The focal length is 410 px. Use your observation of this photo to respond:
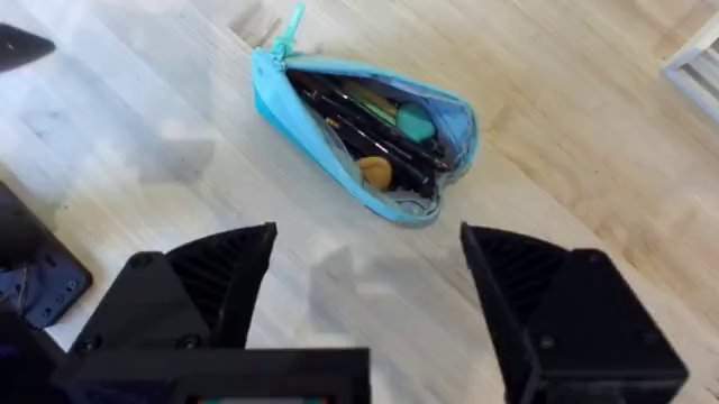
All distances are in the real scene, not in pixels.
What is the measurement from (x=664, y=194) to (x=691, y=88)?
114mm

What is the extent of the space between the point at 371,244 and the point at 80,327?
1.012 ft

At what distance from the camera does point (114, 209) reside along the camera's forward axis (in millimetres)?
435

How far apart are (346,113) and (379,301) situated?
18.9cm

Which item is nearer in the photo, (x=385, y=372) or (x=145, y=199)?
(x=385, y=372)

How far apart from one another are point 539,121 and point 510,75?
2.28 inches

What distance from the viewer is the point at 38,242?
1.391 ft

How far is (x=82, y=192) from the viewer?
0.438 meters

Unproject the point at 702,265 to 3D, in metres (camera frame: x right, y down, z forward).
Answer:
(0.334, 0.069, 0.406)

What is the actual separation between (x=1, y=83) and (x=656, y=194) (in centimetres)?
71.0

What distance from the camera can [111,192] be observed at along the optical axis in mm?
437

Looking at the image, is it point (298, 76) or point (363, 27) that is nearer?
point (298, 76)

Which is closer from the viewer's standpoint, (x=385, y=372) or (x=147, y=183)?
(x=385, y=372)

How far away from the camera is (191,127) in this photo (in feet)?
1.452

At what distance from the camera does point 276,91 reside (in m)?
0.388

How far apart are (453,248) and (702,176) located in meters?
0.263

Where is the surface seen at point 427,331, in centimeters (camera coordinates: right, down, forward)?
(6.2, 13.5, 40.8)

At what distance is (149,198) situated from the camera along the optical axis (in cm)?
43.5

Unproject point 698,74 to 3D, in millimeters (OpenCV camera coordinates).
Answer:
(330, -120, 407)

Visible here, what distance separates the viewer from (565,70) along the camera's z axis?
43.5 cm

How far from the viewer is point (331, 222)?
0.424 m
